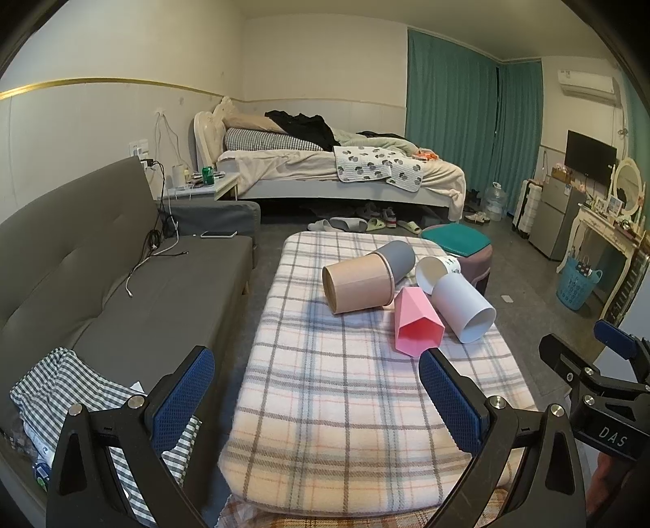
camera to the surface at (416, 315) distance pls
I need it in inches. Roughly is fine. 11 inches.
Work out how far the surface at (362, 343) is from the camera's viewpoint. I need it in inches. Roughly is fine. 13 inches.
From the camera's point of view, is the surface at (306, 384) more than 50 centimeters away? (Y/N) N.
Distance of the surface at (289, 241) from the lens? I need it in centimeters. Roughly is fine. 59 centimeters.
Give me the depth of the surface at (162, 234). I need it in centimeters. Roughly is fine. 104 centimeters.
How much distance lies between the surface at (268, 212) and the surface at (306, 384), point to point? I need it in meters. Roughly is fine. 2.02 meters.
